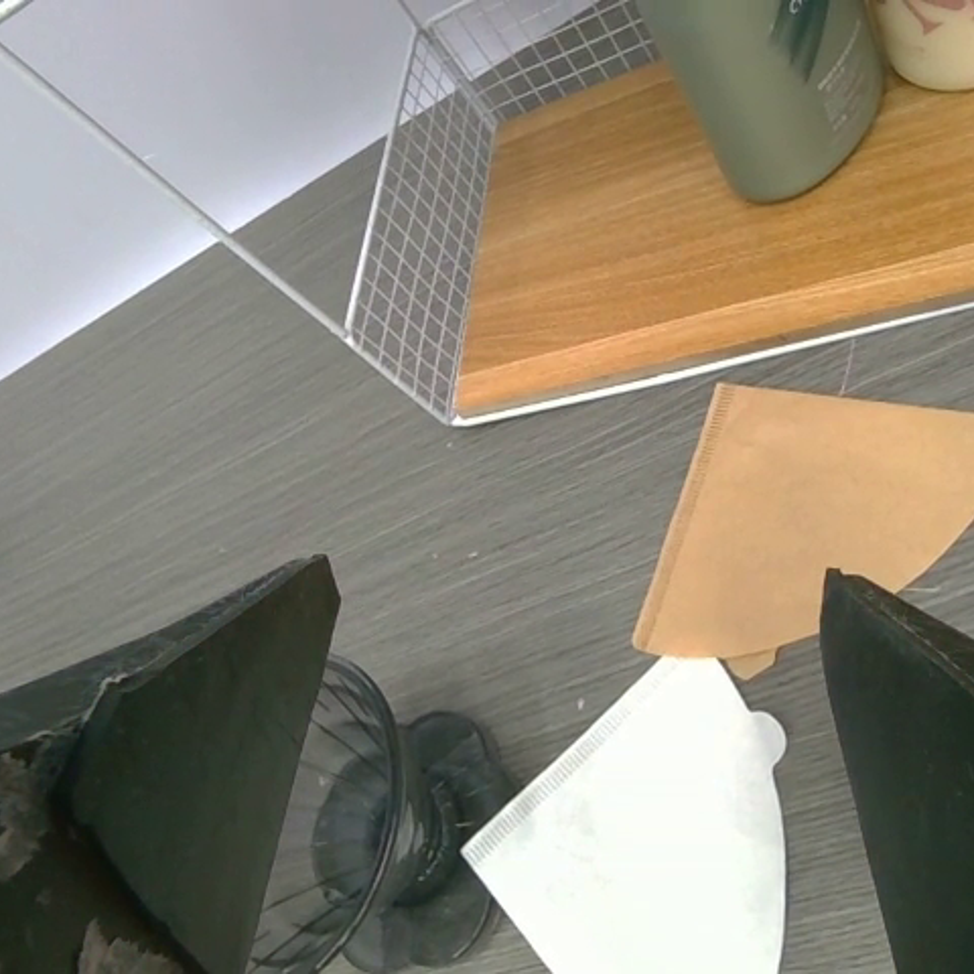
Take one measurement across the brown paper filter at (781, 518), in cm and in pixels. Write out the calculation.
Actual size ≈ 9.7 cm
Edge pixels: (685, 486), (928, 567)
Size in pixels = √((928 − 685)² + (567 − 486)²) = 256 px
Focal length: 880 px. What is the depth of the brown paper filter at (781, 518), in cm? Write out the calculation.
Depth = focal length × actual size ÷ size in pixels = 880 × 9.7 ÷ 256 = 33.3 cm
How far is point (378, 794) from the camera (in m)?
0.338
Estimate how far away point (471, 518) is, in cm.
40.1
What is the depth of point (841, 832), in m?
0.273
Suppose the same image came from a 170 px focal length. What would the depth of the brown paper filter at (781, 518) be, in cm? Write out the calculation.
Depth = focal length × actual size ÷ size in pixels = 170 × 9.7 ÷ 256 = 6.4 cm
